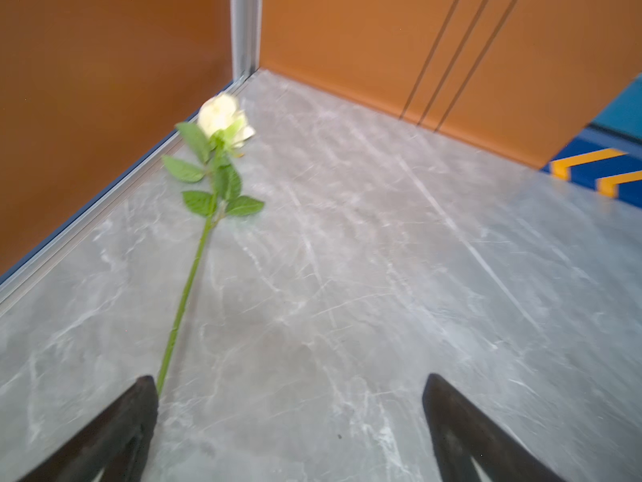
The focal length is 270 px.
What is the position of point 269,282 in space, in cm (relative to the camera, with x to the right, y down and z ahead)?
(-5.6, 4.1, 27.9)

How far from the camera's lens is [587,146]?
0.518m

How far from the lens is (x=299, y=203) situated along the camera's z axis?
1.151 ft

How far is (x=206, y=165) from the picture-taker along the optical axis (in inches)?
13.39

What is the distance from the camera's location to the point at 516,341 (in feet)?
1.022

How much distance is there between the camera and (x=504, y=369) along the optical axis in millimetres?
291

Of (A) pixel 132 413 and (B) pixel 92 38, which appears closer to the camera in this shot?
(A) pixel 132 413

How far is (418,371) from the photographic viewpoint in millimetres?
268

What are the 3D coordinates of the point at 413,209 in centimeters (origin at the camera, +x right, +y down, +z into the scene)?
(12.6, -4.2, 39.2)

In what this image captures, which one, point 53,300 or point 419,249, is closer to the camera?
point 53,300

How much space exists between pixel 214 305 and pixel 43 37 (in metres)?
0.278

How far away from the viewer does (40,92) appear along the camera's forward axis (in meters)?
0.226

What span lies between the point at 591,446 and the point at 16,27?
60.1 centimetres

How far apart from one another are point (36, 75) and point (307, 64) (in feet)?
1.437

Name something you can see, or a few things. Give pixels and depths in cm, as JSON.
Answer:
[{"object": "cream rose", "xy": [222, 117], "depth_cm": 34.8}]

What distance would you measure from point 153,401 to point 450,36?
57.7cm

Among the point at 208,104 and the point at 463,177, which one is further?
the point at 463,177

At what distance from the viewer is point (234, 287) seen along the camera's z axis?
0.878ft
